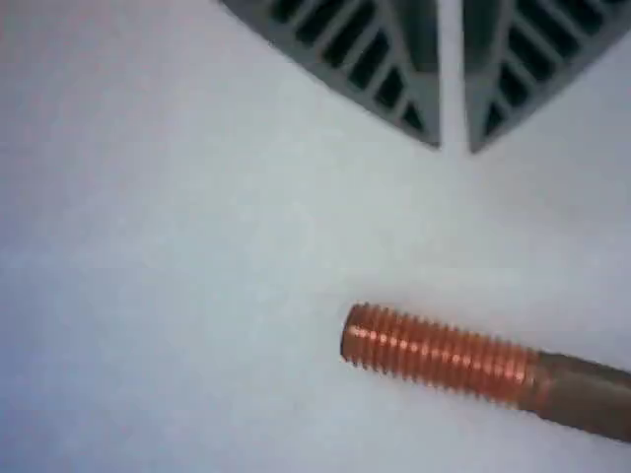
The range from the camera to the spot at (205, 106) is 0.17 m.
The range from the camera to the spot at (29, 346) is 0.15 m.
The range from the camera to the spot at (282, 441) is 0.15 m.
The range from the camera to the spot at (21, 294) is 0.15 m.
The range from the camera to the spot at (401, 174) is 0.17 m.
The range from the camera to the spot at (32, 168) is 0.16 m.
